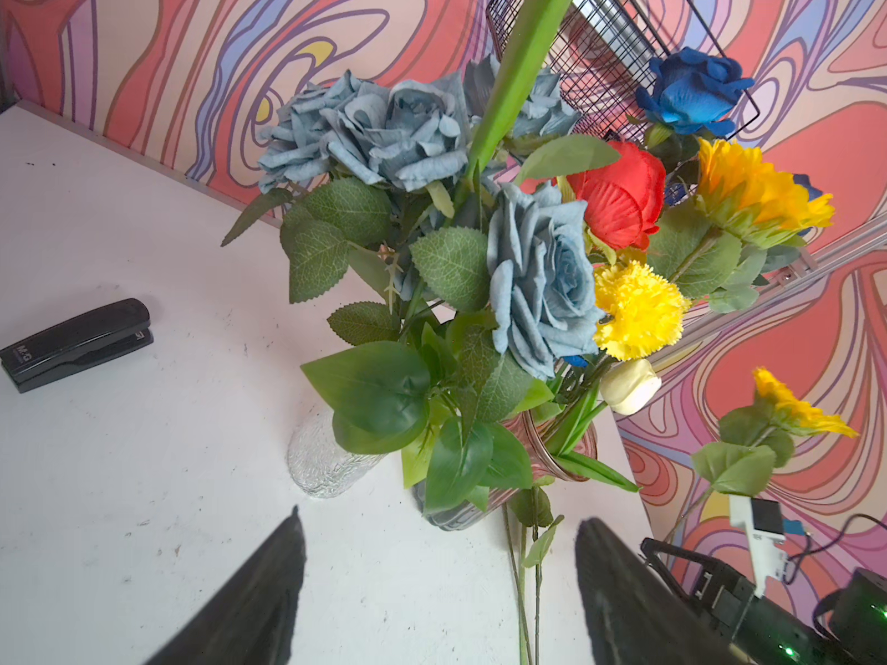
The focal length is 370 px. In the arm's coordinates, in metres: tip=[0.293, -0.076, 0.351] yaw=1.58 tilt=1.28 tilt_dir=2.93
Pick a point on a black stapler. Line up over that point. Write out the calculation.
Black stapler: at (109, 331)
Spot straight below the gripper: (186, 640)
Gap right in the picture ~ -0.151 m
Gap up in the picture ~ 0.196 m
Picture right, in the arm's axes = (cos(yaw), sin(yaw)) = (cos(1.58), sin(1.58)) = (-0.009, 1.000)
Picture up, in the arm's axes = (-sin(yaw), cos(yaw)) = (-1.000, -0.009)
Move = gap right * picture right + gap up * picture up = -0.151 * (-0.009, 1.000) + 0.196 * (-1.000, -0.009) = (-0.195, -0.153) m
New position = tip + move = (0.293, -0.076) + (-0.195, -0.153) = (0.098, -0.229) m
Length of the move = sqrt((-0.195)**2 + (-0.153)**2) = 0.248 m
Lined up before the move (within 0.02 m)? 0.248 >= 0.02, so no
